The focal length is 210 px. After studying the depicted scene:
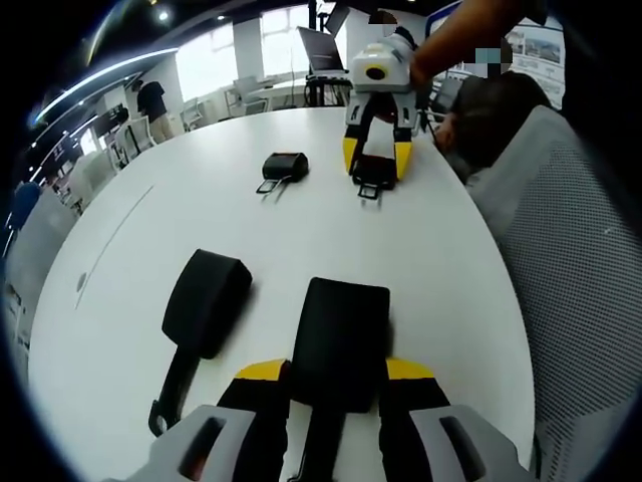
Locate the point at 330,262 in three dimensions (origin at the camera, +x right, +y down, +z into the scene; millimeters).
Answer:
(1, 6, 169)

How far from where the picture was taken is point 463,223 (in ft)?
0.64

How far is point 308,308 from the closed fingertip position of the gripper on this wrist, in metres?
0.03

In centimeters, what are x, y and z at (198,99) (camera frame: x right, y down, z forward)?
(-264.0, -313.1, 277.0)

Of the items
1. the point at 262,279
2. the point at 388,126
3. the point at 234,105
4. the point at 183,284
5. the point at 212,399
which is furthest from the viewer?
the point at 234,105

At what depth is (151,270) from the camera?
0.17 meters

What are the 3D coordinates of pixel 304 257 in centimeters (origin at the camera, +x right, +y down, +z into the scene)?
(-2.0, 0.2, 17.3)

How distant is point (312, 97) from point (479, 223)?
908 mm

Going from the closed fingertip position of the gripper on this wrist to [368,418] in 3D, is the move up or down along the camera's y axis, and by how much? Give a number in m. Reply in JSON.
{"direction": "down", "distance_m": 0.037}

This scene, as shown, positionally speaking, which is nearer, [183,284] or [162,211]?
[183,284]

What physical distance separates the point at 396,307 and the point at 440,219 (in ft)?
0.38

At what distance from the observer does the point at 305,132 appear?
374 mm

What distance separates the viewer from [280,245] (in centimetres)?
18.3

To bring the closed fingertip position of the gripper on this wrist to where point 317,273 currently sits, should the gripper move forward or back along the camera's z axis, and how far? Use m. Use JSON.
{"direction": "forward", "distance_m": 0.047}

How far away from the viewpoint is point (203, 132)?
518 millimetres

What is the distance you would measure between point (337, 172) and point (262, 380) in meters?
0.25

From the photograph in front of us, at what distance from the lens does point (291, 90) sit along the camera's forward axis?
1373 mm

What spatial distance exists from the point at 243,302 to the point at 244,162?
25.2 cm

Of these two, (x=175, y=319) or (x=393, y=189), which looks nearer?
(x=175, y=319)

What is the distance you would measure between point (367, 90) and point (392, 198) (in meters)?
0.16

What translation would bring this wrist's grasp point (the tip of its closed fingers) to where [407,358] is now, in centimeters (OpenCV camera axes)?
(4.7, 0.8, 0.3)

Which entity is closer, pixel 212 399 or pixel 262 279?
pixel 212 399

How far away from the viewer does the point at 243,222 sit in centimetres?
20.5

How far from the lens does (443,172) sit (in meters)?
0.26

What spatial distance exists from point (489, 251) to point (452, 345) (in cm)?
11.2

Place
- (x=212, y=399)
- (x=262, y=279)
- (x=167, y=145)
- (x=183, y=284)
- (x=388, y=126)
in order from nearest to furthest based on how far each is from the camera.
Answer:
(x=212, y=399)
(x=183, y=284)
(x=262, y=279)
(x=388, y=126)
(x=167, y=145)

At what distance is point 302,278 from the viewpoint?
0.525 ft
